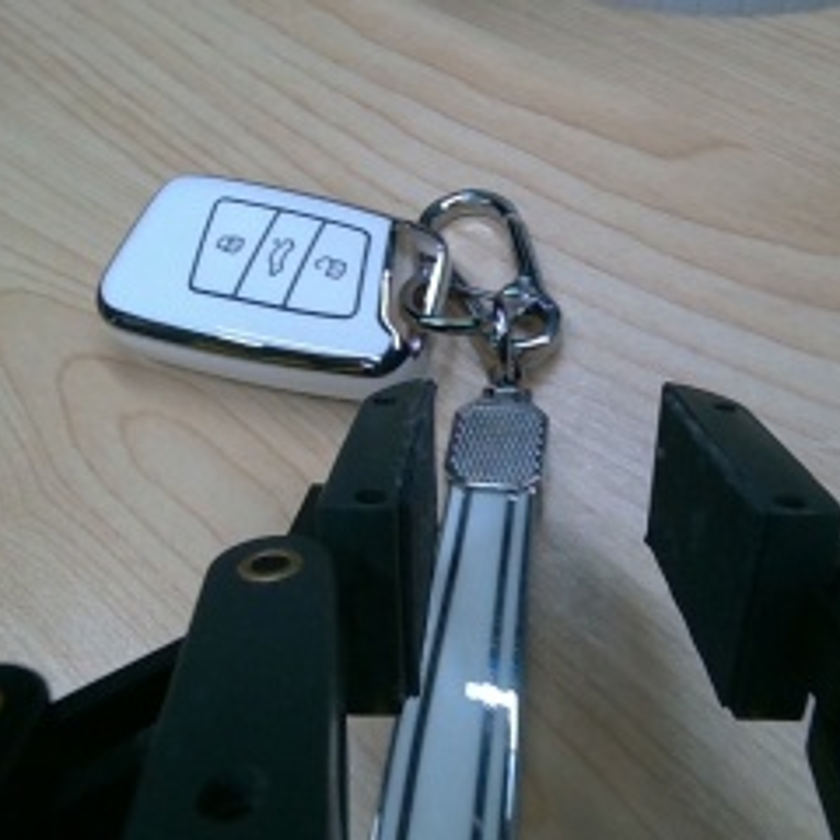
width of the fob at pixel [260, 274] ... 0.037 m
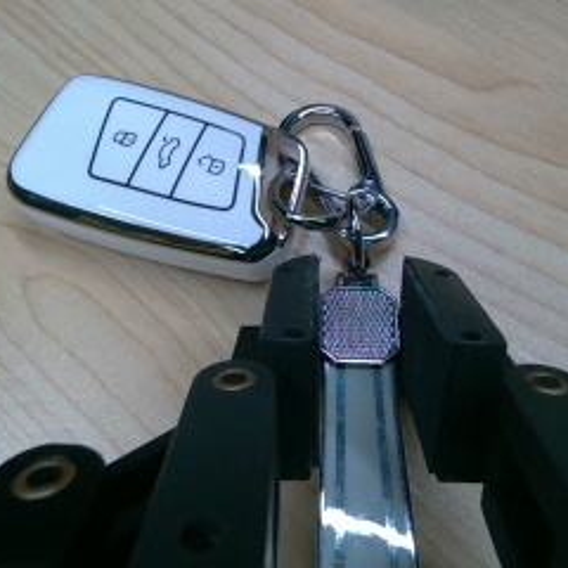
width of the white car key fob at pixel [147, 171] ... 0.038 m
